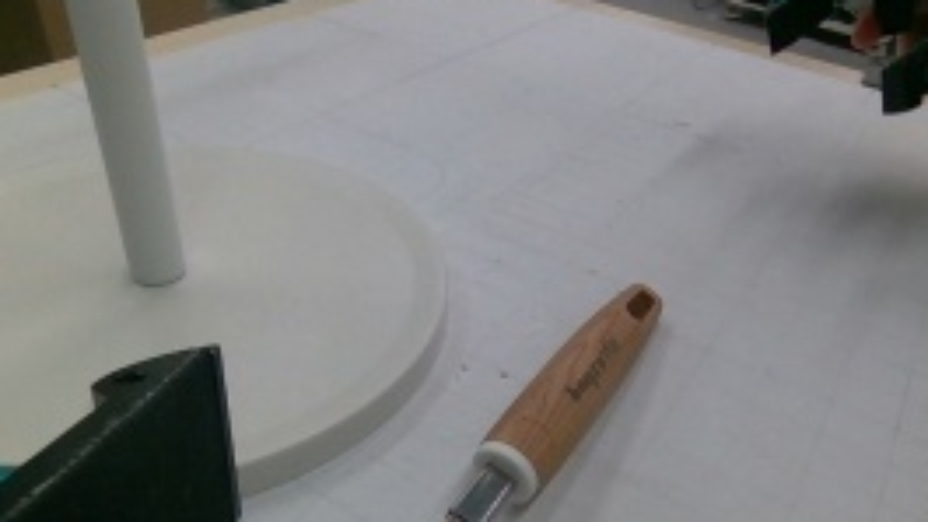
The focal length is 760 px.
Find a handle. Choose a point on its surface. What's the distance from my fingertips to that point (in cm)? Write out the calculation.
Where the fingertips would meet: at (579, 390), depth ≈ 11.4 cm
Handle: at (537, 432), depth ≈ 21.6 cm
Forward = object depth - fingertip depth = 21.6 - 11.4 = 10.2 cm
Right of the fingertips ≈ -0.3 cm
Down from the fingertips ≈ 1.9 cm
Straight-line distance = √(forward² + right² + down²) = √(10.2² + (-0.3)² + 1.9²) = 10.4 cm
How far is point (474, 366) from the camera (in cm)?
27.2
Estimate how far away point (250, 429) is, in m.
0.22
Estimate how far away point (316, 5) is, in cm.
59.3
